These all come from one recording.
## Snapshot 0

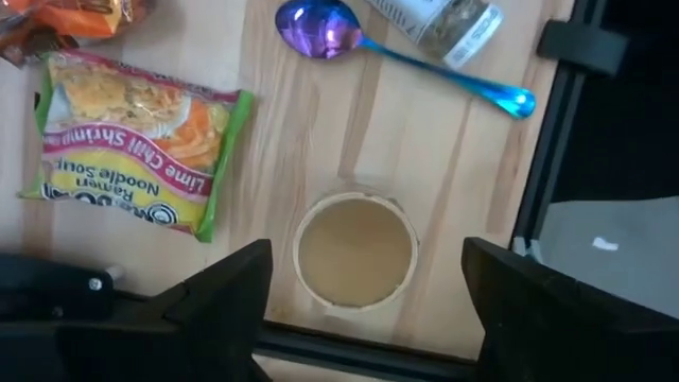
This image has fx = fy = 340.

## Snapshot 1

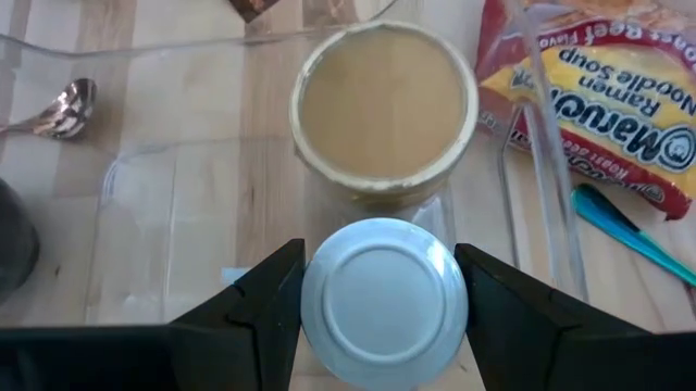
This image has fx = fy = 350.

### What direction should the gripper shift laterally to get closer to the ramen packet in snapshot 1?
Right

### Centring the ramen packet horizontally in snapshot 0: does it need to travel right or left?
Right

